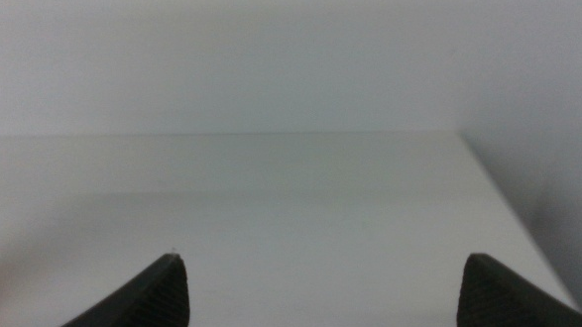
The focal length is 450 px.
1. Quick one: depth of the surface at column 432, row 139?
A: 623 mm
B: 312 mm
A
2. Say how far the surface at column 432, row 139 is from the surface at column 444, row 150.
A: 34 mm
B: 231 mm
C: 64 mm
D: 121 mm
A
3. What is the distance between the camera and the surface at column 566, row 49?
A: 142 mm
B: 1139 mm
C: 570 mm
D: 285 mm
C
4. The surface at column 209, row 294 closer than the surface at column 444, row 150?
A: No
B: Yes
B
5. I'm trying to figure out if the surface at column 61, row 220 or the surface at column 275, row 287 is closer to the camera. Which?
A: the surface at column 275, row 287
B: the surface at column 61, row 220
A
6. For the log: distance between the surface at column 275, row 287 and the surface at column 61, row 220?
A: 354 mm
B: 231 mm
C: 151 mm
D: 99 mm
B
